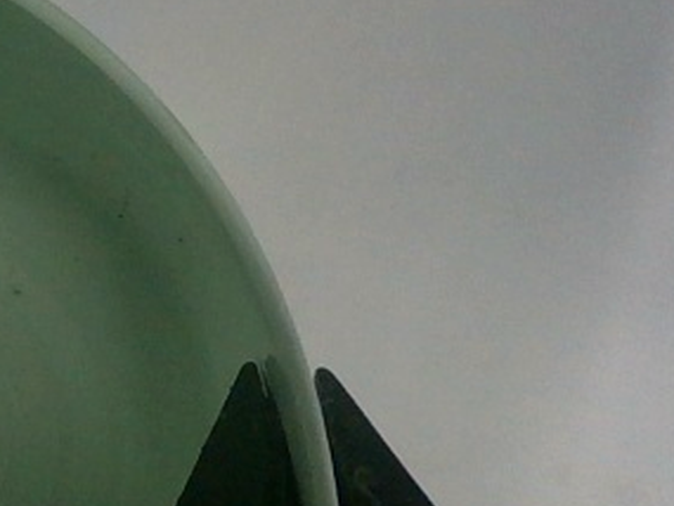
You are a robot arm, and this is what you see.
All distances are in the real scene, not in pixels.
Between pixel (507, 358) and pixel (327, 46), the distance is 7.1 centimeters.
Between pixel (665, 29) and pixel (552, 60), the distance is 2.5 centimeters.
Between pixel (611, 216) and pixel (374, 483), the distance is 12.9 centimeters.
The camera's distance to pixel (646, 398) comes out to 19.3 centimeters.
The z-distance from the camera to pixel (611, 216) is 19.7 centimeters.
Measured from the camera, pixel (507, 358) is 19.0 centimeters away.
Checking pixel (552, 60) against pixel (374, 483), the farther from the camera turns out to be pixel (552, 60).
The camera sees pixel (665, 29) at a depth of 20.6 centimeters.
